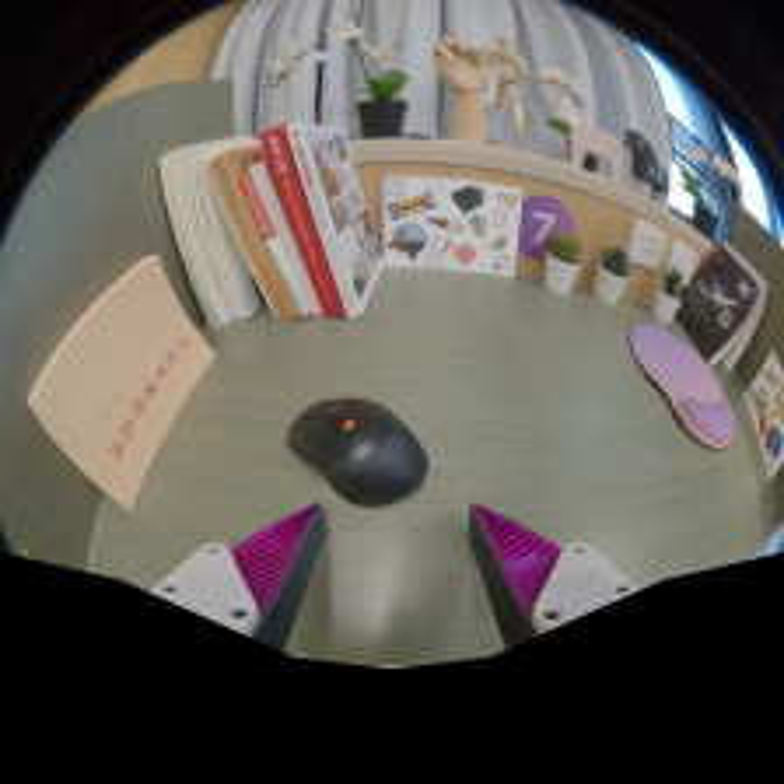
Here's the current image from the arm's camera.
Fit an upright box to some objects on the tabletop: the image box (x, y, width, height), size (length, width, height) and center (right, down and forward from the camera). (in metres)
black computer mouse: [287, 399, 140, 109], [0.097, 0.058, 0.041], [-0.026, 0.042, 0.214] m

